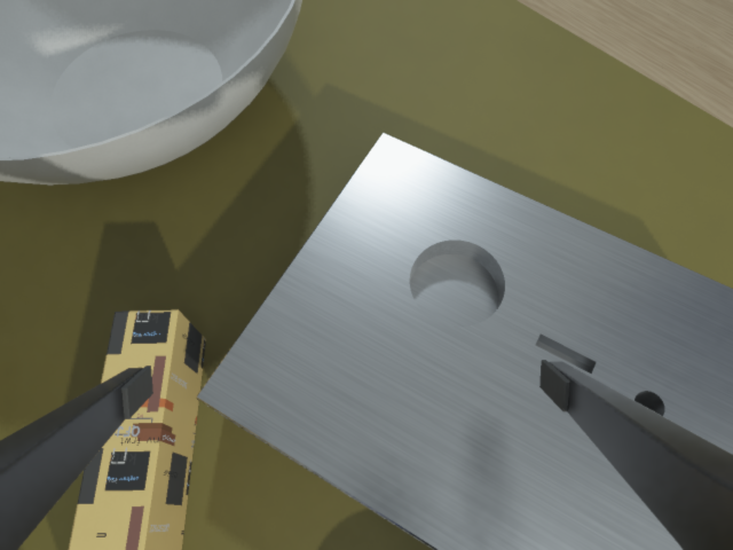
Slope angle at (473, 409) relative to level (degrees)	0°
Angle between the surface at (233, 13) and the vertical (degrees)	48°
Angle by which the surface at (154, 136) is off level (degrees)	81°
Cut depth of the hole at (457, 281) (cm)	1.2 centimeters
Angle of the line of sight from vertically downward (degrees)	25°
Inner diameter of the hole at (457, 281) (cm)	3.6 centimeters
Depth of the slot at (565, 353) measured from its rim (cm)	0.7 centimeters
